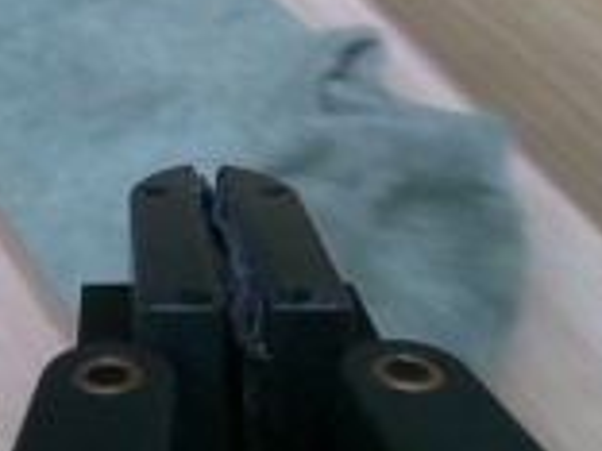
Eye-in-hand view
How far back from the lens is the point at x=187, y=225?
81 mm

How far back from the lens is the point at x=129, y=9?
174 mm

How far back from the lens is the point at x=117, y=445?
56 mm

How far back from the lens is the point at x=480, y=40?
191 mm

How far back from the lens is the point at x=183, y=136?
174 mm

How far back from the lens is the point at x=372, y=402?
65 mm

